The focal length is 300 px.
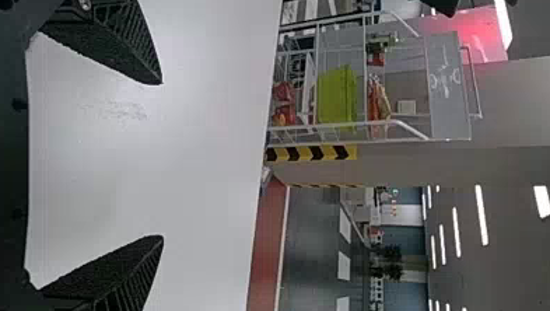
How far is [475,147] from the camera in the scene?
6.380 ft

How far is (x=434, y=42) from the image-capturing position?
1849 millimetres

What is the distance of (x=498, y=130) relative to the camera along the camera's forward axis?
1910 mm

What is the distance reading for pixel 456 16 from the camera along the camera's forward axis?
2472mm

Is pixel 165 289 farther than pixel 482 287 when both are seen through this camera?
No

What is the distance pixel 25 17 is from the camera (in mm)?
94

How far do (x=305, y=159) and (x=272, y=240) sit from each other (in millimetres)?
952

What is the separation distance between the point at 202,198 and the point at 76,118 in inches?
7.04

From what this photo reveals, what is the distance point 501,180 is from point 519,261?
2.449 metres

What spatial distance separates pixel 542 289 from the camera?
3.403m

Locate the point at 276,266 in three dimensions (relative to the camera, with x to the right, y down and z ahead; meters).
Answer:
(0.015, 1.080, 2.936)

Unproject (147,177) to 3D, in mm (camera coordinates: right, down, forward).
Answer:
(-122, 21, 294)

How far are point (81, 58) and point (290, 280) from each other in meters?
3.380

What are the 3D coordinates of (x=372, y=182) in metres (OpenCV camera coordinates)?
(0.915, 0.255, 2.808)

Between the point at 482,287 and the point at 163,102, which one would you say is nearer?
the point at 163,102

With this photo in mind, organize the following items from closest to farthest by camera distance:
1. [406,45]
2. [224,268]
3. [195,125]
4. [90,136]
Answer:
[90,136], [195,125], [224,268], [406,45]

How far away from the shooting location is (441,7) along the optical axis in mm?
1856

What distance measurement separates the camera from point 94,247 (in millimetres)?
238

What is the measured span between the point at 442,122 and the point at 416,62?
786 millimetres

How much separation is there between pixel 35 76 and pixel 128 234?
0.464 feet

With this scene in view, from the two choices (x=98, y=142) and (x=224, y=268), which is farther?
(x=224, y=268)

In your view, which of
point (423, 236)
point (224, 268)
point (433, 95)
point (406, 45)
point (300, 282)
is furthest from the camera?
point (423, 236)

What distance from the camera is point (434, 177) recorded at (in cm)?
250.0
